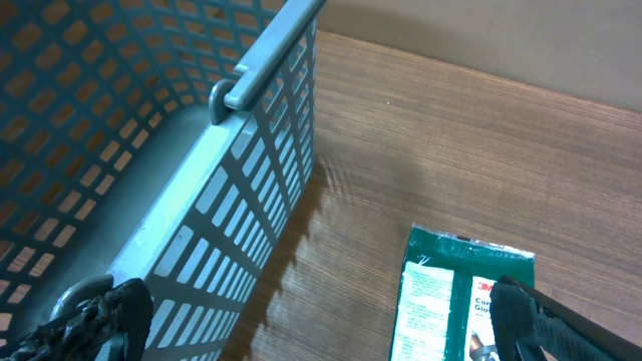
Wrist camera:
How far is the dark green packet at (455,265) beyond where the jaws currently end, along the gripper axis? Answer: Around 22cm
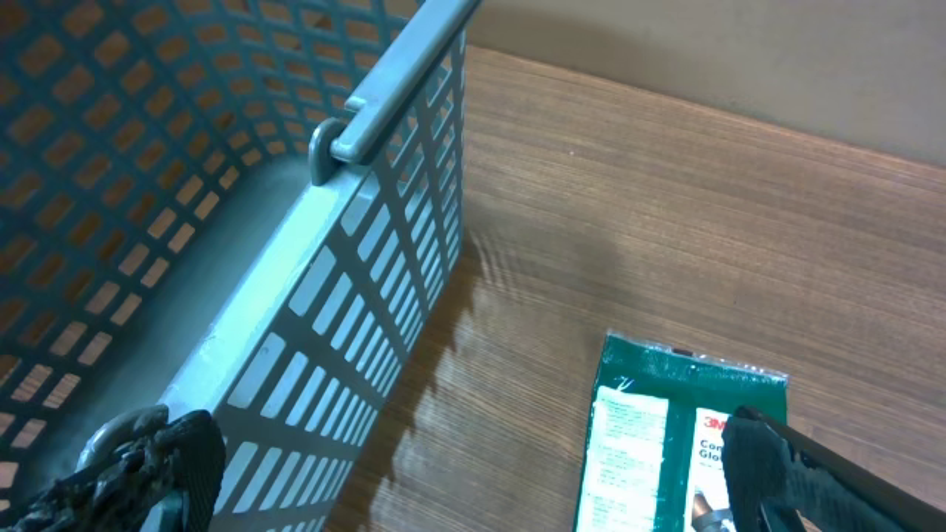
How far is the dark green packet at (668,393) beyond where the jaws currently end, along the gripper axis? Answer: Around 22cm
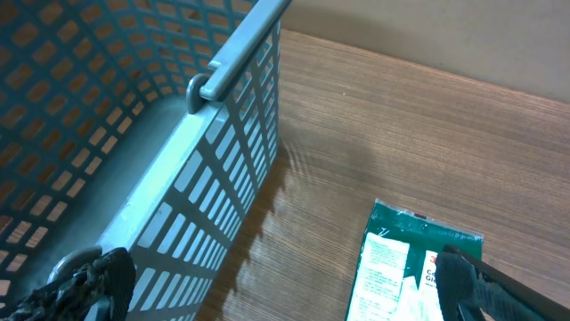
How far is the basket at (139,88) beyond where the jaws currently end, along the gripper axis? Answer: Around 37cm
